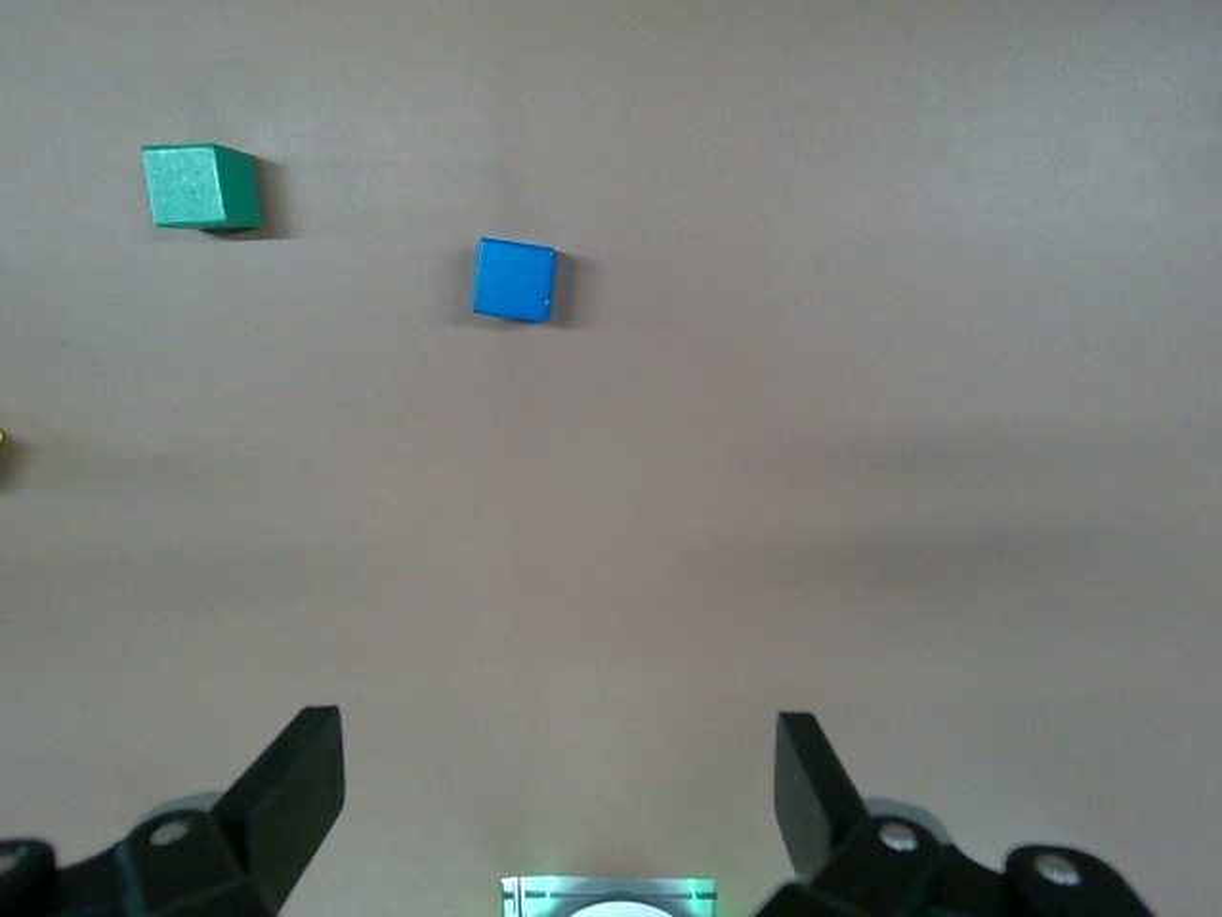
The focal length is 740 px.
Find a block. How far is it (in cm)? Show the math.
Pixel: (201, 182)
Edges: (202, 144), (202, 228)
Apparent size = 228 - 144 = 84 px
Actual size ≈ 5.2 cm
Depth = focal length · actual size / apparent size = 740 · 5.2 / 84 = 45.8 cm
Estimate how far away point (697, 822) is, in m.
0.657
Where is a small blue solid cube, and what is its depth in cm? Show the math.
Pixel: (516, 272)
Edges: (476, 275), (552, 286)
Apparent size = √((552 - 476)² + (286 - 275)²) = 77 px
Actual size ≈ 5.1 cm
Depth = focal length · actual size / apparent size = 740 · 5.1 / 77 = 49.0 cm
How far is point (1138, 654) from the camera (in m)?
0.613
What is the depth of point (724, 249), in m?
0.534
